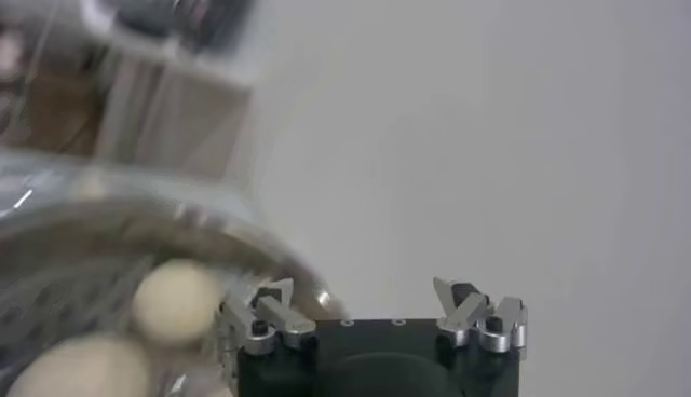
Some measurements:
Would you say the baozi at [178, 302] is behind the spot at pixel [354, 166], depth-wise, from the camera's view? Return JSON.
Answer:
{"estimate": false}
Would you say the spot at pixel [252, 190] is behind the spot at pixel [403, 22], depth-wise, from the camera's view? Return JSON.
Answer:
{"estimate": true}
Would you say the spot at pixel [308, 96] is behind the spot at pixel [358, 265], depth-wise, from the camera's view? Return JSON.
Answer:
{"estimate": true}
